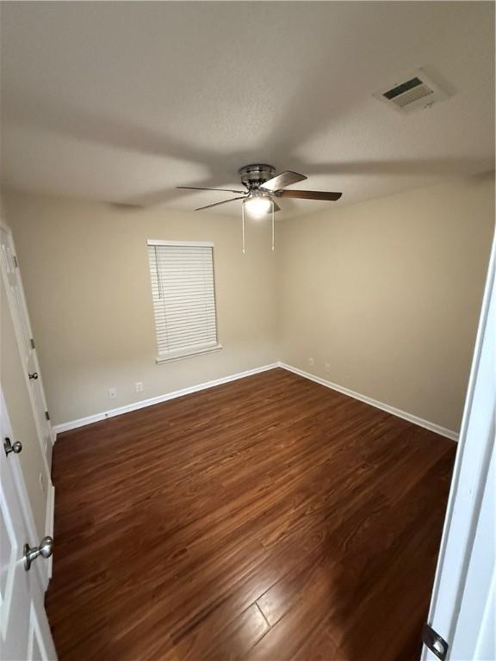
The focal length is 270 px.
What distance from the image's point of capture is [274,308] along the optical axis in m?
4.45

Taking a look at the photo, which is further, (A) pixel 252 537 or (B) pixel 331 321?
(B) pixel 331 321

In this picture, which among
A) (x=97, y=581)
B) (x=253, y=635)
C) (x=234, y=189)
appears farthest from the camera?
(x=234, y=189)

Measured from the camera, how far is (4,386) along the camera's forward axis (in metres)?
1.32

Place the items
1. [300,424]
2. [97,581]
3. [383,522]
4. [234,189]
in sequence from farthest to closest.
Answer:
[300,424]
[234,189]
[383,522]
[97,581]

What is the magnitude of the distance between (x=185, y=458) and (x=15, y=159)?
2570 mm

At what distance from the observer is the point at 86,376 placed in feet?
9.87

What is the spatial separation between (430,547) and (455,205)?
264 cm

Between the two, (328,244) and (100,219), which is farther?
(328,244)

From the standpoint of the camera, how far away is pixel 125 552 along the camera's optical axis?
1666mm

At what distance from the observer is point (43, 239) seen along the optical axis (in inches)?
102

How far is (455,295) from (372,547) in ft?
7.15

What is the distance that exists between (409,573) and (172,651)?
1284mm

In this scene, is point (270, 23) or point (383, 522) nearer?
point (270, 23)

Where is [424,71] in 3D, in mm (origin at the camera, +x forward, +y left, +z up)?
(1058, -692, 1015)

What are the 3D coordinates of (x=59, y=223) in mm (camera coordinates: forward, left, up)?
(2643, 1837, 1047)

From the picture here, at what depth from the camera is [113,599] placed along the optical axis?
1.43 m

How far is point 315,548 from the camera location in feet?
5.44

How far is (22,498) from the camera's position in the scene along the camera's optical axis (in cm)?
121

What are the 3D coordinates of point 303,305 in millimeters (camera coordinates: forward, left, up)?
(4035, -828, 379)

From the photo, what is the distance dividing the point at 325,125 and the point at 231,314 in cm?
276

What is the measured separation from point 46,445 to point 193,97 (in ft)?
9.20

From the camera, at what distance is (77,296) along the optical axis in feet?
9.27
